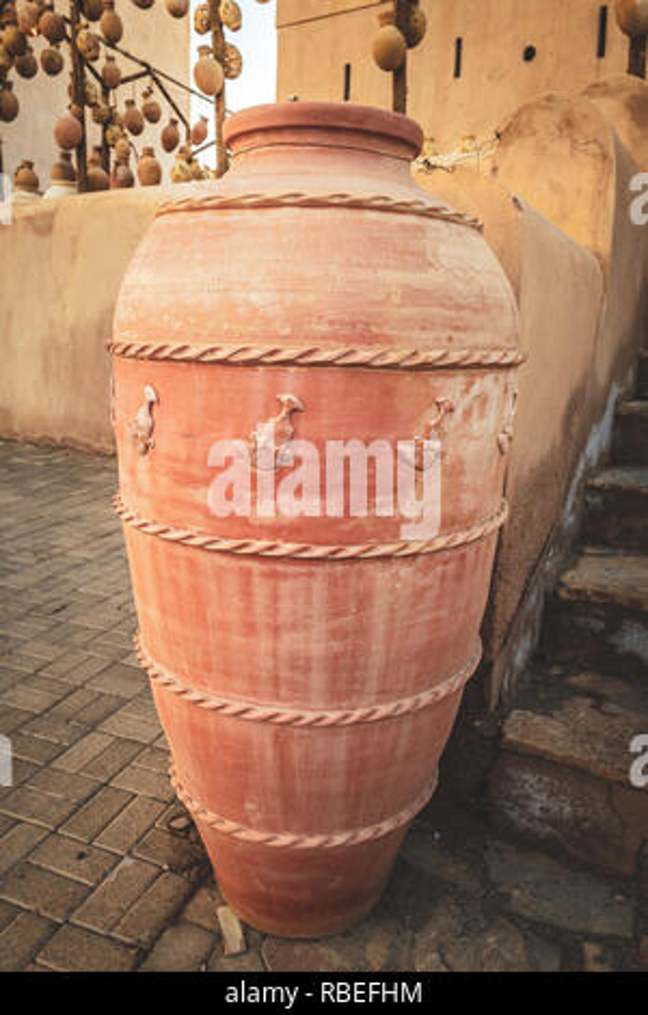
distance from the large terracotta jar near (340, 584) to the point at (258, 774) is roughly 0.43 m
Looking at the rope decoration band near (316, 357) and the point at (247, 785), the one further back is the point at (247, 785).
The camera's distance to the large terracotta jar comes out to 1.49 m.
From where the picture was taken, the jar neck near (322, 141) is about 1.55 m away.
